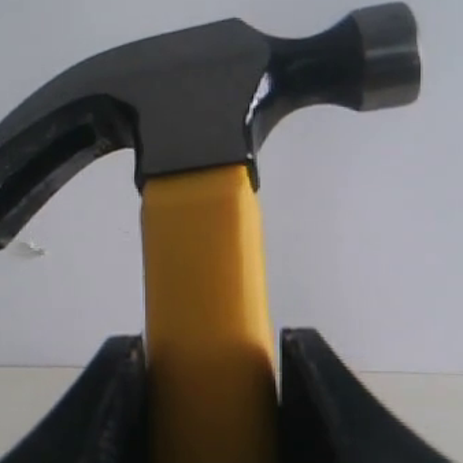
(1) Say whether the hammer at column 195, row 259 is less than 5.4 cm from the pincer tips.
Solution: Yes.
